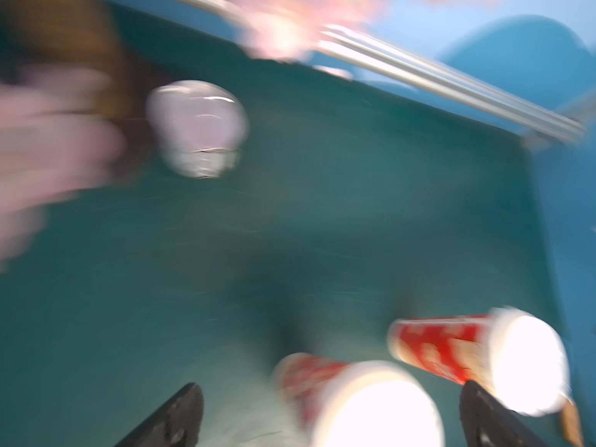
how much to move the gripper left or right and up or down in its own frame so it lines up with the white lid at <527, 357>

Right: 19 cm / down: 12 cm.

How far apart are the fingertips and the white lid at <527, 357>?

25 cm.

